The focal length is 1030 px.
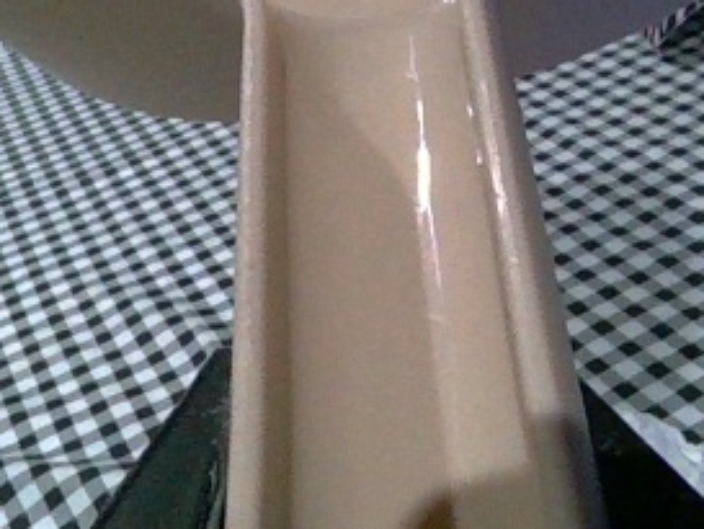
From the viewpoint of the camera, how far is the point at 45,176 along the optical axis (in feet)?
2.82

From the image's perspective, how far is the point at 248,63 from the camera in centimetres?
10.8

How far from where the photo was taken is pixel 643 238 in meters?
0.61

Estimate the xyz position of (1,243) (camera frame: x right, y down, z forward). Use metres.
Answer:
(-0.269, -0.016, 0.777)

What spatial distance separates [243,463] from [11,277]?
0.70 metres

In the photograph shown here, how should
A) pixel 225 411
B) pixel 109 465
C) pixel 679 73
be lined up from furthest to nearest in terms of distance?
1. pixel 679 73
2. pixel 109 465
3. pixel 225 411

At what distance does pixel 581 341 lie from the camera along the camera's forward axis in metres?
0.55

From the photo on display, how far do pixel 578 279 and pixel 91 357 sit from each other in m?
0.29

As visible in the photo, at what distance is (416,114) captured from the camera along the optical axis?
4.51 inches

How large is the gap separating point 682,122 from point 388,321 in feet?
2.15

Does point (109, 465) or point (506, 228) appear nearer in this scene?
point (506, 228)

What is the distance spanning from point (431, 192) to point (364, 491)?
0.04m

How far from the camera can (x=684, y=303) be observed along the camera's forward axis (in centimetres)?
55.6

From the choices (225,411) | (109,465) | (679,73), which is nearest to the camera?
(225,411)

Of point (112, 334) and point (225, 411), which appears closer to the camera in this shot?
point (225, 411)

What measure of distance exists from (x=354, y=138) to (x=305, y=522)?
0.05m

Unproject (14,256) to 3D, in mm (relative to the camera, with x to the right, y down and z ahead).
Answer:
(-252, -6, 757)

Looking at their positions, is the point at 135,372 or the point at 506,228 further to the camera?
the point at 135,372

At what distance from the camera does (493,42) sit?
10.1 cm

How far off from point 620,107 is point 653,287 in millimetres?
211

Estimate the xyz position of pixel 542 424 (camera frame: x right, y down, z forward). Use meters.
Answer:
(0.014, 0.011, 0.077)

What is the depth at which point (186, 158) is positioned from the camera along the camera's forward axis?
0.83m

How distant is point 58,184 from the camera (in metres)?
0.84
